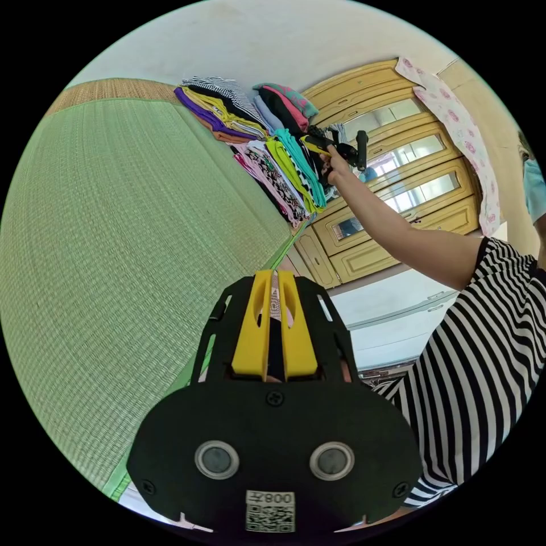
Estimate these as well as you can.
depth offset the spot at pixel (x=326, y=254) relative to the spot at pixel (x=185, y=339) - 177.1 centimeters
lens-to-spot at pixel (x=156, y=359) distance - 23.6 centimeters
distance from the spot at pixel (x=329, y=263) to the spot at pixel (x=331, y=217) - 62.2 centimeters
the spot at pixel (x=351, y=396) depth (from camera) - 4.6 centimeters
the spot at pixel (x=331, y=217) vs the spot at pixel (x=214, y=168) closest - the spot at pixel (x=214, y=168)
the spot at pixel (x=329, y=263) depth - 212.3 centimeters
d(the spot at pixel (x=185, y=339), the spot at pixel (x=214, y=168)) - 65.2 centimeters
